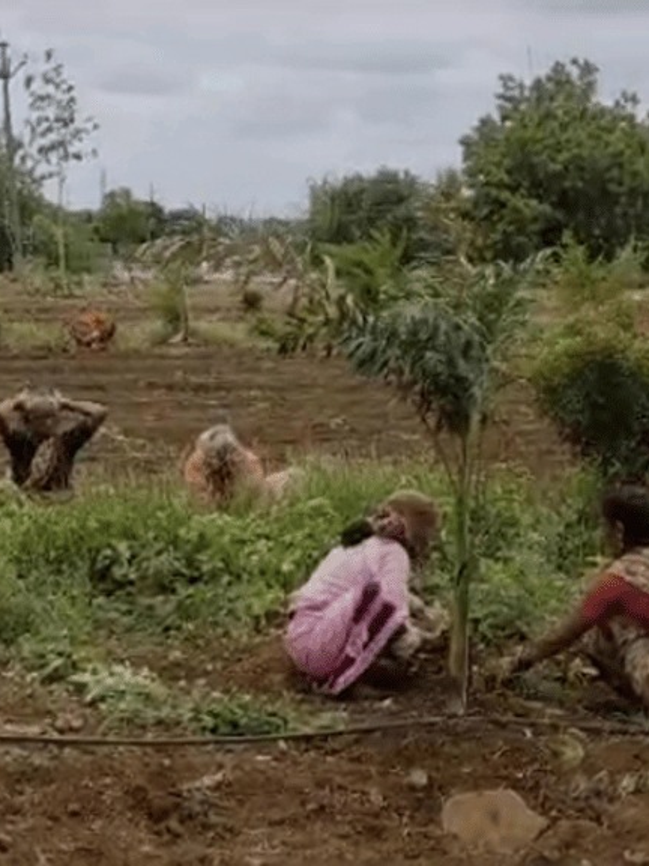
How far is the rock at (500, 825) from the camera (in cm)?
550.0
